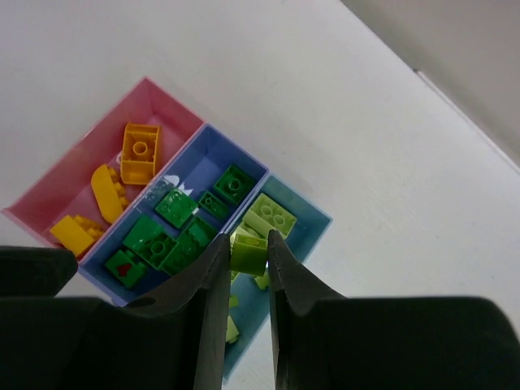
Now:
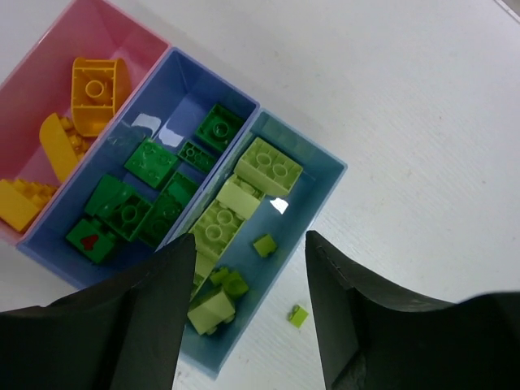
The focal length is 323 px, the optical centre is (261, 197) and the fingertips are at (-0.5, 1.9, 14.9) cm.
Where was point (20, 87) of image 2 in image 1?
[87, 144]
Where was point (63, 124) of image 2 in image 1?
[111, 173]
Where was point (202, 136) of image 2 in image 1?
[219, 188]
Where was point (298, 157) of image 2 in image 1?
[293, 210]
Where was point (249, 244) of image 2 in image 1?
[250, 279]
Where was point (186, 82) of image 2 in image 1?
[209, 146]
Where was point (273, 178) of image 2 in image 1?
[273, 226]
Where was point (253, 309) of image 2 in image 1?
[253, 333]
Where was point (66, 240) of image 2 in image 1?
[104, 267]
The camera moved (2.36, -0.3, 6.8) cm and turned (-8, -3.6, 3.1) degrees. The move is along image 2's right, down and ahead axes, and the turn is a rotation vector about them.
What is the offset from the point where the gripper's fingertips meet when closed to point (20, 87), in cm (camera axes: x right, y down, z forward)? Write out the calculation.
In image 1: (87, 144)
Lens distortion: small
Without the rotation = (87, 144) rotated by (8, 3.6, -3.1) degrees = (104, 108)
Parallax in x = 104 - 20 = 84 px
Pixels from centre = 104 - 261 = -157 px
Depth = (focal length · move right - pixels from centre · move ahead) / parallax = (323 · 2.36 - (-157) · 6.8) / 84 = (762.28 - (-1067.6)) / 84 = 1829.88 / 84 = 21.8 cm
Right of the camera ≈ -16.6 cm
Down from the camera ≈ -7.6 cm
Offset = (right, down, depth) - fingertips = (-16.6, -7.6, 21.8) - (-0.5, 1.9, 14.9) = (-16.1, -9.5, 6.9) cm
Would closing now pinch that exact spot? no
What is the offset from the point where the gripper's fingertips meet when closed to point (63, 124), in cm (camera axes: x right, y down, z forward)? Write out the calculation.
In image 1: (111, 173)
Lens distortion: small
Without the rotation = (111, 173) rotated by (8, 3.6, -3.1) degrees = (130, 136)
Parallax in x = 130 - 63 = 67 px
Pixels from centre = 130 - 261 = -131 px
Depth = (focal length · move right - pixels from centre · move ahead) / parallax = (323 · 2.36 - (-131) · 6.8) / 67 = (762.28 - (-890.8)) / 67 = 1653.08 / 67 = 24.7 cm
Right of the camera ≈ -15.4 cm
Down from the camera ≈ -5.6 cm
Offset = (right, down, depth) - fingertips = (-15.4, -5.6, 24.7) - (-0.5, 1.9, 14.9) = (-14.9, -7.5, 9.8) cm
Would closing now pinch that exact spot? no
